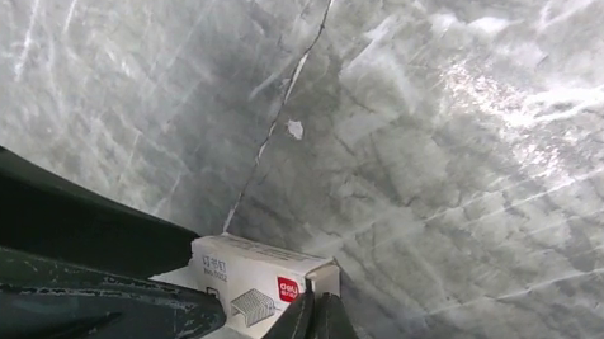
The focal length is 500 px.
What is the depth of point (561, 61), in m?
0.098
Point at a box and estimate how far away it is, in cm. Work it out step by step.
Location: (248, 283)
Edge pixels: (249, 337), (271, 247)
Size in pixels = √((271 − 249)² + (337 − 247)²) = 93 px
Physical size ≈ 3.2 cm
Depth = focal length × physical size ÷ size in pixels = 500 × 3.2 ÷ 93 = 17.2 cm
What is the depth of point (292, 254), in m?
0.164
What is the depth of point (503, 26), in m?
0.104
